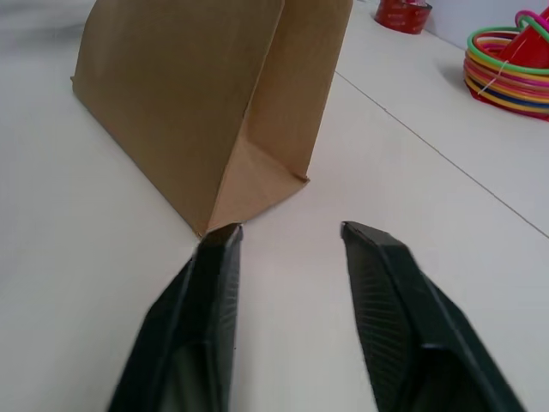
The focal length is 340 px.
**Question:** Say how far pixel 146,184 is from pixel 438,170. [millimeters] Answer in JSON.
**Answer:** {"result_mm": 282}

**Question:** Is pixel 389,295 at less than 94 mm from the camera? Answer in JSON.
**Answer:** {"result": true}

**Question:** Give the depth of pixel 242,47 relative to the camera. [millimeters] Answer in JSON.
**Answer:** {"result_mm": 173}

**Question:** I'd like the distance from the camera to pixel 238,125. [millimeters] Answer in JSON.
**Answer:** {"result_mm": 180}

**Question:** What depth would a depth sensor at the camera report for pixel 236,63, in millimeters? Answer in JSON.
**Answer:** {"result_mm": 177}

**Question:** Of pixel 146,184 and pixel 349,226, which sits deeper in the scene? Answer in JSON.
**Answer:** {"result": "pixel 146,184"}

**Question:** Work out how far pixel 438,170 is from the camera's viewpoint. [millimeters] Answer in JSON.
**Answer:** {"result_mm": 347}

